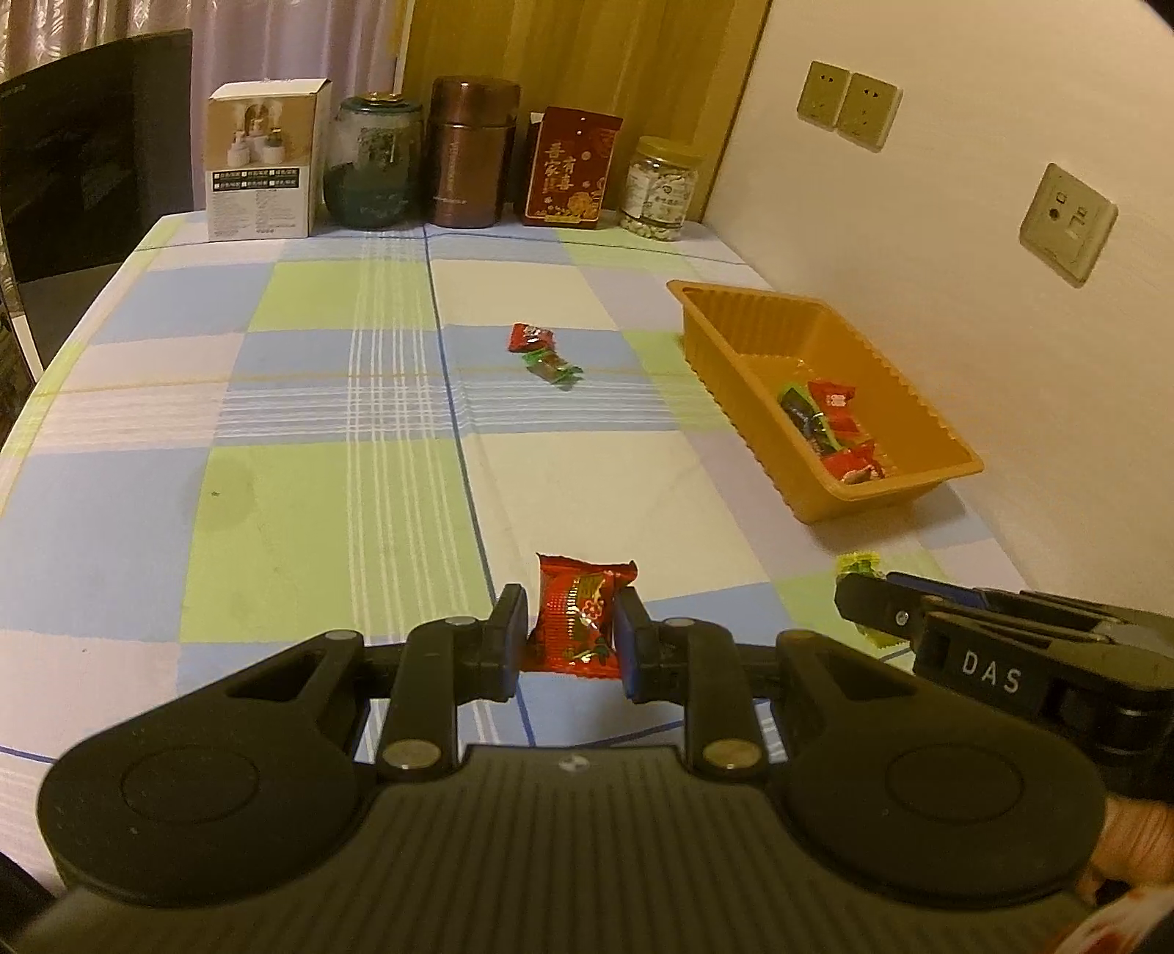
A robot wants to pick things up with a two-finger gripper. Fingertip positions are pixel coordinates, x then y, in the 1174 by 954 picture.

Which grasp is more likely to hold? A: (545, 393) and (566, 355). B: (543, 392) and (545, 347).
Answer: A

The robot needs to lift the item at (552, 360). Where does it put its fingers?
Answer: [[509, 355], [590, 387]]

